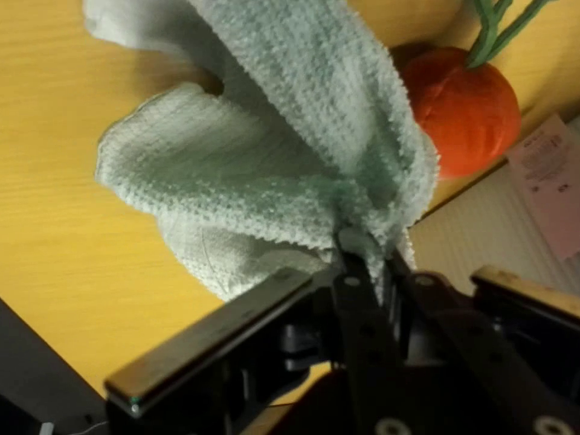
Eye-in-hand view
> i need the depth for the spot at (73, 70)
10.5 inches
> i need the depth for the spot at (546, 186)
11.4 inches
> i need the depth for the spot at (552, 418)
2.8 inches
